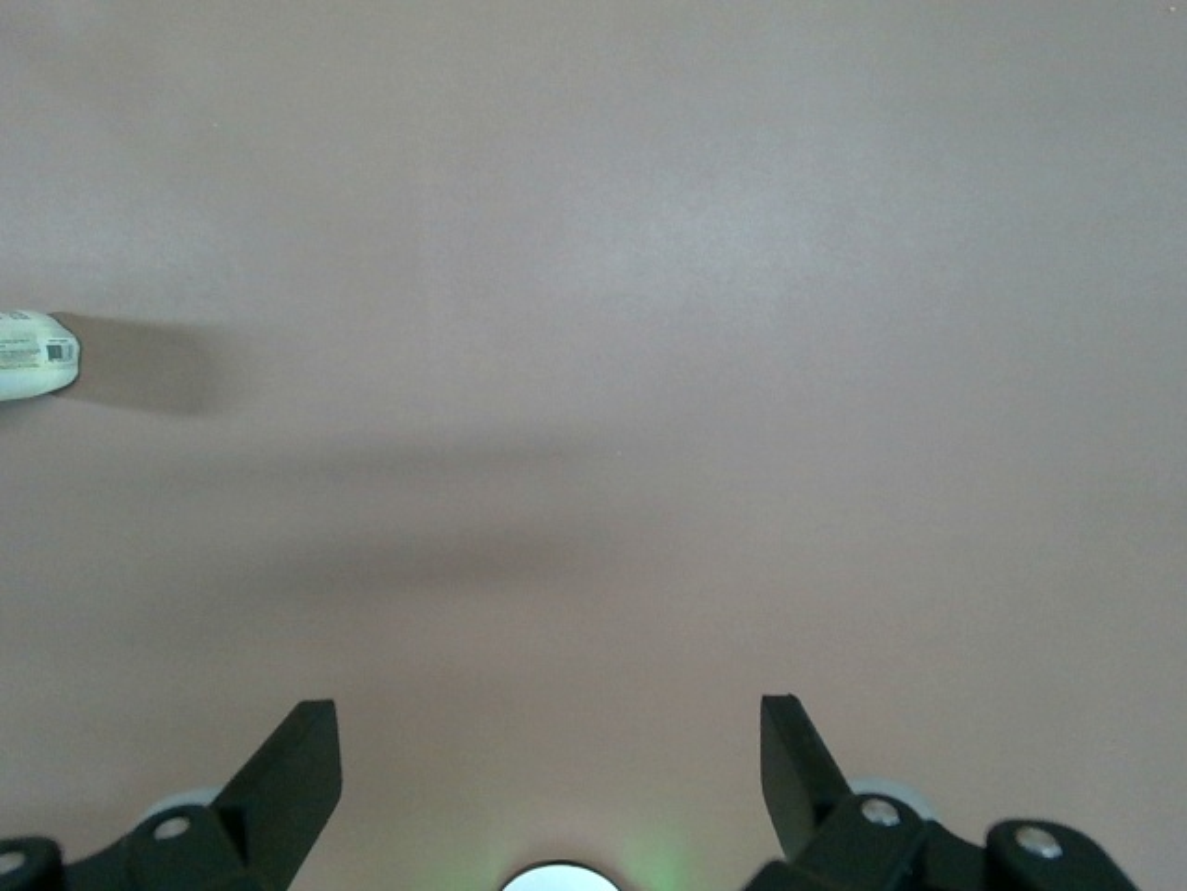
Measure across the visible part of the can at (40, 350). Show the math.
Real size ≈ 6.7 cm
Edges: (40, 314), (40, 394)
Size in the image = 394 - 314 = 80 px
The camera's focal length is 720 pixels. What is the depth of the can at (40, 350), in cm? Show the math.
Distance from the camera = focal length × real size / size in the image = 720 × 6.7 / 80 = 60.3 cm
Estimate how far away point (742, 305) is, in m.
0.624
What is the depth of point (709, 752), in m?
0.700
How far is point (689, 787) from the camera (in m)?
0.708
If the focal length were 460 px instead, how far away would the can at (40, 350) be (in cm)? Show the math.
Distance from the camera = focal length × real size / size in the image = 460 × 6.7 / 80 = 38.5 cm
